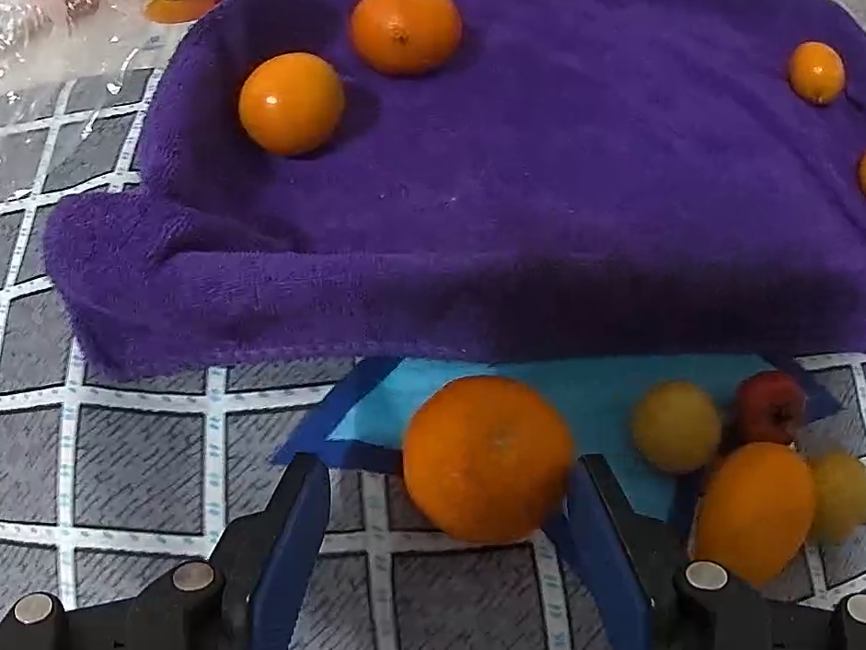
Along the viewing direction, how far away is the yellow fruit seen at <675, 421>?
0.132 m
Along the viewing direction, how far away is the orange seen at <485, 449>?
0.116 m
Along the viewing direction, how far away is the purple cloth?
0.188 m
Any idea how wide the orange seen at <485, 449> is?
0.037 m
